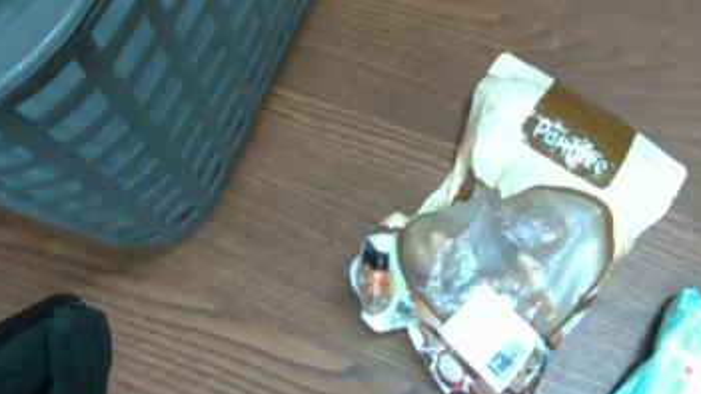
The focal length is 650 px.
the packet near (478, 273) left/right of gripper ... right
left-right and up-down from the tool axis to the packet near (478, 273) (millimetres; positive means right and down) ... (42, 188)
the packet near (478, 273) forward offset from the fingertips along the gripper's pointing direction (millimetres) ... 232
